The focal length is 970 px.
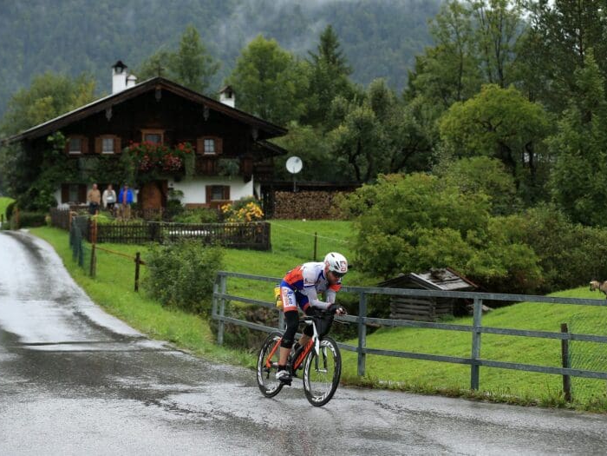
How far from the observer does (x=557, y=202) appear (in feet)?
168

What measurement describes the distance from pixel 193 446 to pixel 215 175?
5079 centimetres

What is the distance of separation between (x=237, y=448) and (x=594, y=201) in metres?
43.5

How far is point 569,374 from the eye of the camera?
11618mm

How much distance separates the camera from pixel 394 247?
36.9m

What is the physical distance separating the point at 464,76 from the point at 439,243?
42695 mm

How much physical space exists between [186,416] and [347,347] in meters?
4.08

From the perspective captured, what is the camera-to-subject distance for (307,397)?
11.5 meters

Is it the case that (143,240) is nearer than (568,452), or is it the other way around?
(568,452)

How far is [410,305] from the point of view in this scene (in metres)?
34.4

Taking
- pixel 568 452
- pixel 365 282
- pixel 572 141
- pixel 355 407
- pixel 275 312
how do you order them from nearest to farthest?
pixel 568 452 < pixel 355 407 < pixel 275 312 < pixel 365 282 < pixel 572 141

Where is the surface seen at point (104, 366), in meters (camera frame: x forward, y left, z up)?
(14.59, 2.99, -2.08)

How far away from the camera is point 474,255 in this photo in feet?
120

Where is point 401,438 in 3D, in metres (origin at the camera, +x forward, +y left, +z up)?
(9.49, -0.96, -2.05)

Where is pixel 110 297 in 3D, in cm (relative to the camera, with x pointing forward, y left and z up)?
(2572, 511, -184)

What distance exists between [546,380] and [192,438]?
14.2 metres

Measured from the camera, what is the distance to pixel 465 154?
212 feet

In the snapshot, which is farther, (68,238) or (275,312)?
(68,238)

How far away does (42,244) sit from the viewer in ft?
141

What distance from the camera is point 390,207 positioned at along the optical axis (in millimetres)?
37910

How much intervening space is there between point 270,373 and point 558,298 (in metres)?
4.04

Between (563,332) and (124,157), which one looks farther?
(124,157)

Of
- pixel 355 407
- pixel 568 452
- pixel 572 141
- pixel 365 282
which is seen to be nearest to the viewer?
pixel 568 452
